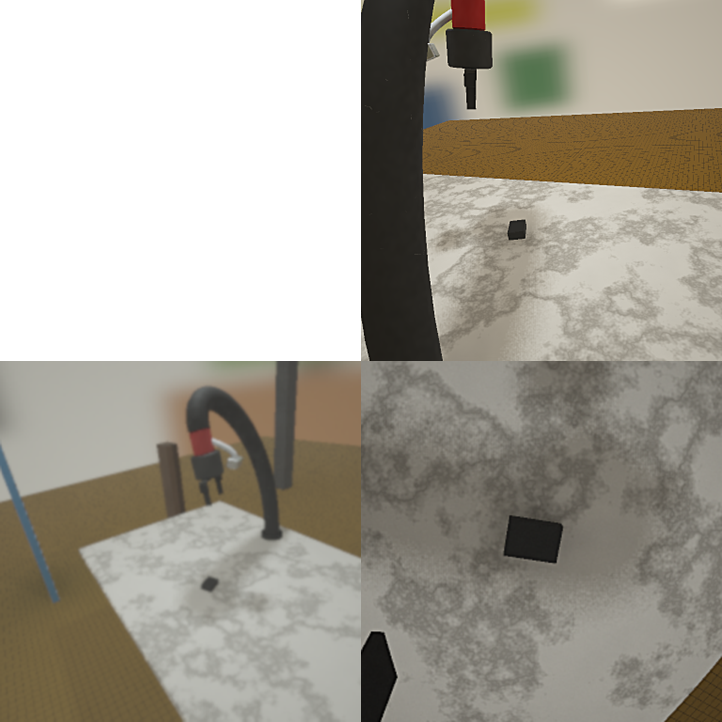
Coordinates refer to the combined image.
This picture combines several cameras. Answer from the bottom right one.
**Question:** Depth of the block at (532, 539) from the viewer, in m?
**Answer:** 0.386

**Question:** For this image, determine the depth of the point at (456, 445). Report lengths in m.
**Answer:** 0.379

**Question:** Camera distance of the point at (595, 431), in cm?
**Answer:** 38.6

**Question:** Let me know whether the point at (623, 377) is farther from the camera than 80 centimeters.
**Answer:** no

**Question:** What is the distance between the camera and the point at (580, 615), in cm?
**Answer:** 43.2

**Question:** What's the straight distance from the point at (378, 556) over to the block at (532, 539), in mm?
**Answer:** 170

